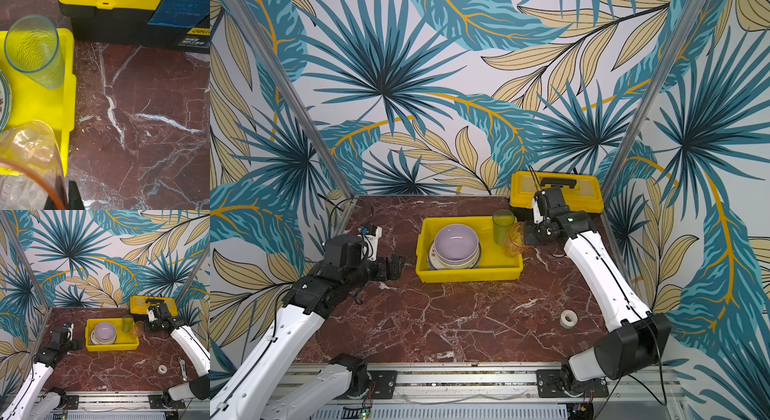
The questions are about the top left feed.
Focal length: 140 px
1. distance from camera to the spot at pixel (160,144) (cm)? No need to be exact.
approx. 35 centimetres
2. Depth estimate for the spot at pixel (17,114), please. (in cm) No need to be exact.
approx. 30 centimetres
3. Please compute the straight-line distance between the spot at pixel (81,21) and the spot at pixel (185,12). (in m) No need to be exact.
approx. 0.15 metres
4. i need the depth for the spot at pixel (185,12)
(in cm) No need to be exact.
approx. 23 centimetres
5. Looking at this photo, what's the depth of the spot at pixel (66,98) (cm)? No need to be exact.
approx. 23 centimetres
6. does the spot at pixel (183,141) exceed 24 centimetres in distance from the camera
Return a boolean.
true
